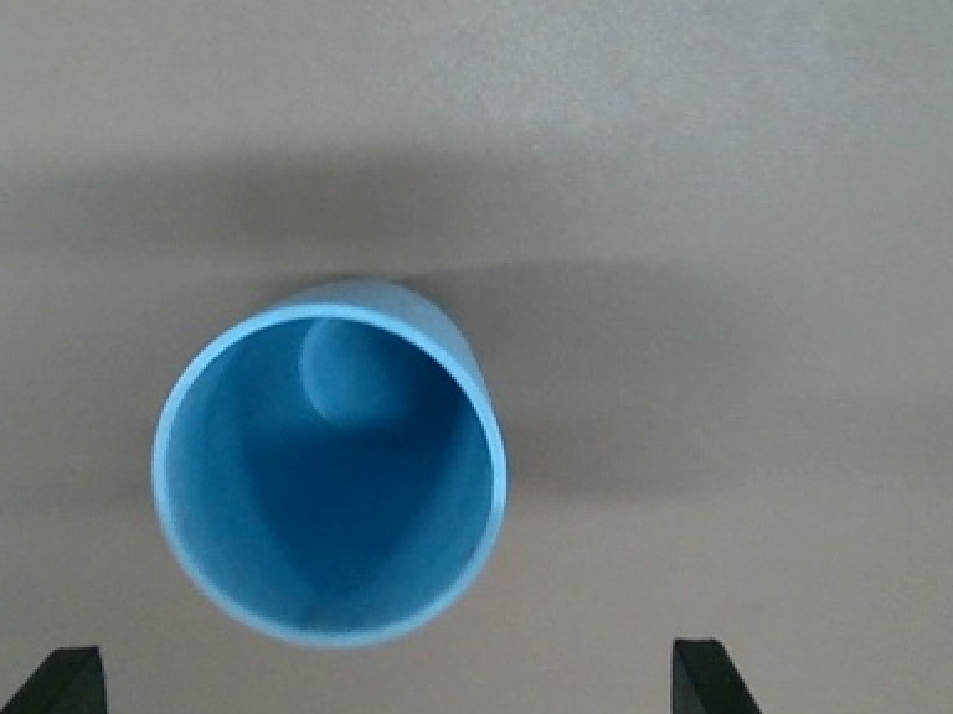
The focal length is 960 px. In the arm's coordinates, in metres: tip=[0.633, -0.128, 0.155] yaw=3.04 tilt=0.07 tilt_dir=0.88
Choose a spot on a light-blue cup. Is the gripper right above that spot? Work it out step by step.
Light-blue cup: at (328, 442)
Going straight down, the gripper lands at: (433, 409)
Error right in the image ≈ -0.034 m
Error up in the image ≈ -0.010 m
Image right, in the arm's axes = (cos(yaw), sin(yaw)) = (cos(3.04), sin(3.04)) = (-0.995, 0.101)
Image up, in the arm's axes = (-sin(yaw), cos(yaw)) = (-0.101, -0.995)
Move = error right × image right + error up × image up = -0.034 × (-0.995, 0.101) + (-0.010) × (-0.101, -0.995) = (0.035, 0.007) m
Goal = tip + move = (0.633, -0.128) + (0.035, 0.007) = (0.668, -0.121) m
Length of the move = √(0.035² + 0.007²) = 0.036 m
Lined up (within 0.02 m)? 0.036 ≥ 0.02, so no
